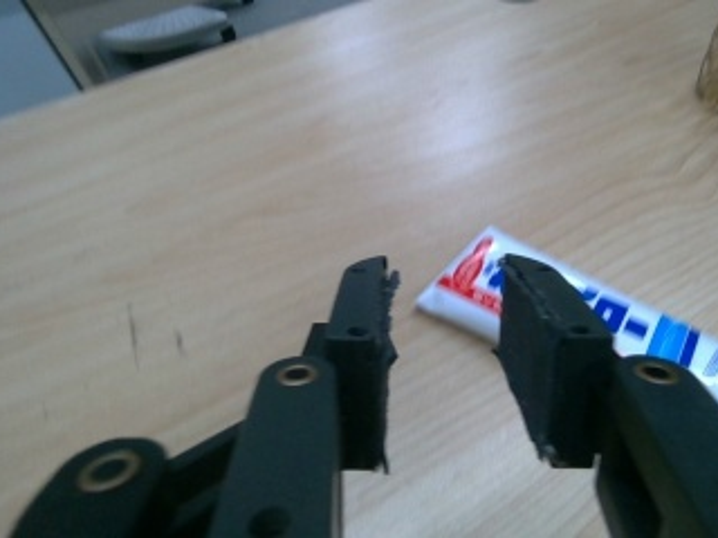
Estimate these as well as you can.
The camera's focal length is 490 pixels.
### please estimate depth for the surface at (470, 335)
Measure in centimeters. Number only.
22.2

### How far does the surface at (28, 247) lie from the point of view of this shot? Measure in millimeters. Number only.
308

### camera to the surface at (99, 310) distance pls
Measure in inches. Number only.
10.5

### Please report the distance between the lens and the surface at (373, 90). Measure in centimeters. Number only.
36.9

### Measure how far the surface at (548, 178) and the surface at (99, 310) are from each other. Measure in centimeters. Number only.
26.1

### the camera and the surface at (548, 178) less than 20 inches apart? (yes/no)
yes

